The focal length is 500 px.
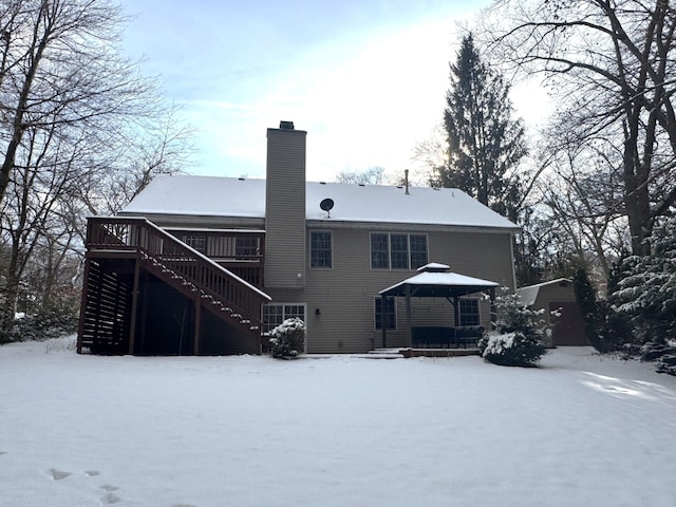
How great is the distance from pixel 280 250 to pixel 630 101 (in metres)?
9.99

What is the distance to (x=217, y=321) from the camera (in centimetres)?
1518

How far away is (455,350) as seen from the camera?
42.6 ft

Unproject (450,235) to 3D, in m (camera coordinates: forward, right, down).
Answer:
(17.22, 3.87, -0.64)

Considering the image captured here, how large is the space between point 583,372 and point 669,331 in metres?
2.20

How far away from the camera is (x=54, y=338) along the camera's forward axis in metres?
17.7

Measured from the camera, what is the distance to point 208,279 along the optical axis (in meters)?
12.3

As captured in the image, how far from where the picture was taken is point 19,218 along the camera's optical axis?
2100 centimetres

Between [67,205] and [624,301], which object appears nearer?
[624,301]

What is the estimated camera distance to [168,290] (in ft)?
49.4

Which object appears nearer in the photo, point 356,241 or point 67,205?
point 356,241

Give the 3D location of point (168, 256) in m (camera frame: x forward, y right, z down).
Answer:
(12.23, -4.14, 0.06)

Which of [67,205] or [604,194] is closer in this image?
[604,194]

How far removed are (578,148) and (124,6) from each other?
12745 mm

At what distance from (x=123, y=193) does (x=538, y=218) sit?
23.2 meters

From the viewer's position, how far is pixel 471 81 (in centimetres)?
3019

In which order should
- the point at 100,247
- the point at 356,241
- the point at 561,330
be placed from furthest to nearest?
1. the point at 561,330
2. the point at 356,241
3. the point at 100,247

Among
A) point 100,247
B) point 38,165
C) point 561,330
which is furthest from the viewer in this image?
point 561,330

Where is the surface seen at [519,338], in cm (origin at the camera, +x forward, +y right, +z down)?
(1176, 425, 200)

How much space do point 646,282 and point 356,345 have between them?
8240 millimetres

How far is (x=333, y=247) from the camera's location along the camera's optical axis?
16297mm

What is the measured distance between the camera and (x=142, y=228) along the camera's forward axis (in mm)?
12641

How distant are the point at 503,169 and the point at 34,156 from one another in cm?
2323
